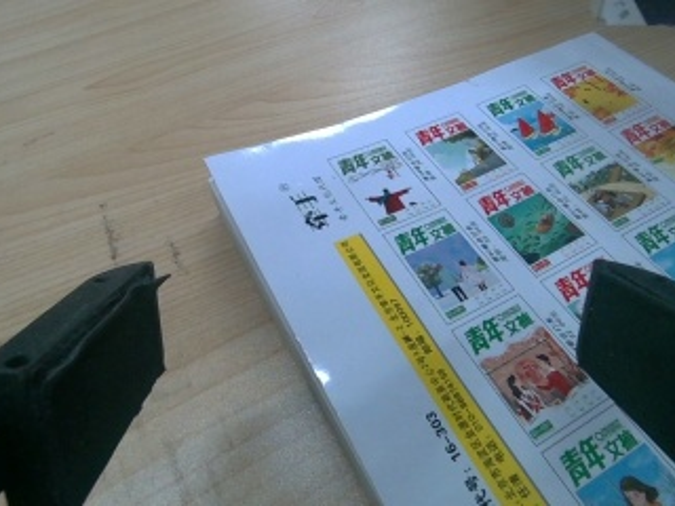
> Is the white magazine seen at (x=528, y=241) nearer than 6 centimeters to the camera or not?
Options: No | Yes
No
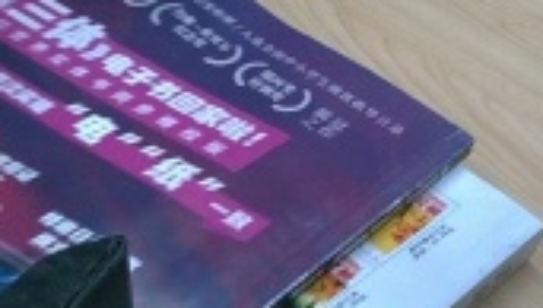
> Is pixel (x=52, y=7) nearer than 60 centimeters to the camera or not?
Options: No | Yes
Yes
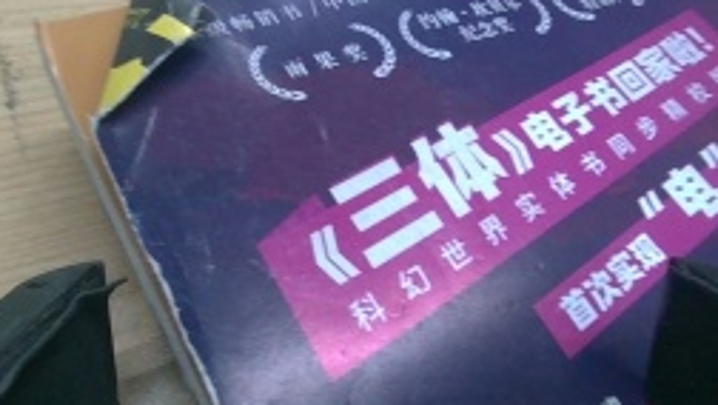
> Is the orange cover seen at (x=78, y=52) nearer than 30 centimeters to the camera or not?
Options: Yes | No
Yes
